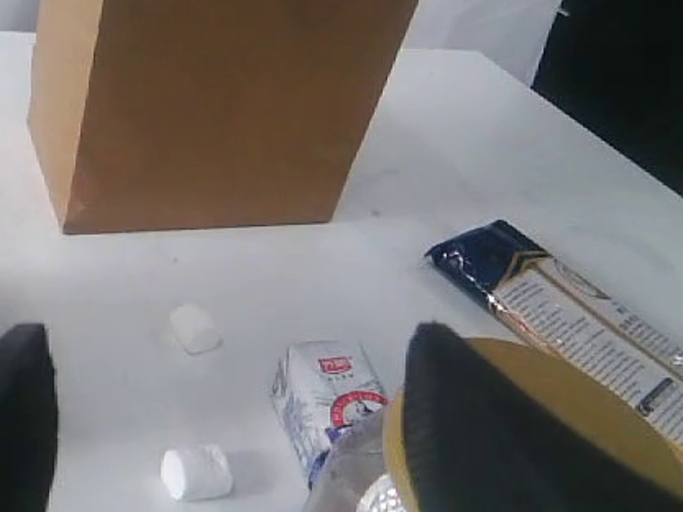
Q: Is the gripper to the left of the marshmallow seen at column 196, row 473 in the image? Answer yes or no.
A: No
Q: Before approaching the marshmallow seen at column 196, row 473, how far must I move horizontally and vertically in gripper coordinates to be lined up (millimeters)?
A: left: 14, then down: 202
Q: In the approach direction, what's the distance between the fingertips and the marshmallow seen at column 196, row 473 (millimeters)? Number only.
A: 211
